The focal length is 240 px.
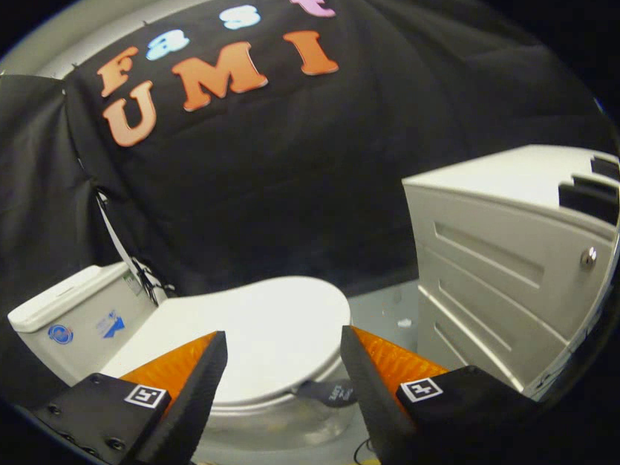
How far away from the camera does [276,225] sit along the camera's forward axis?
116.9 centimetres

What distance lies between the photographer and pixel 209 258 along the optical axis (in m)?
1.276

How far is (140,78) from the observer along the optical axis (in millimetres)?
704

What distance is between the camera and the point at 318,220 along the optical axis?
1.165 metres

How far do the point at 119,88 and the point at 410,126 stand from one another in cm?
152.6

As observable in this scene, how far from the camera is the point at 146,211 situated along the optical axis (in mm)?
1135

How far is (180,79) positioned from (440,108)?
1.301 metres

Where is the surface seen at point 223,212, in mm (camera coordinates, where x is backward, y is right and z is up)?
(-1131, -425, 117)

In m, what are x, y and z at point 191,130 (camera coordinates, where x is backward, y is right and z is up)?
(-0.930, -0.546, 0.560)

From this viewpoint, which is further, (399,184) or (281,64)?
(399,184)

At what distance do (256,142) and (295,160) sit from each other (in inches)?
7.89

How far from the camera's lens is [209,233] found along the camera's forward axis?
1.198m

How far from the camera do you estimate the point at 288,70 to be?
816 mm

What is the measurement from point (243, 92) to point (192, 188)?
23.20 inches

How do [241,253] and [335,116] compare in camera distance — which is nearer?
[335,116]

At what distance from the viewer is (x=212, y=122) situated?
92.2 cm
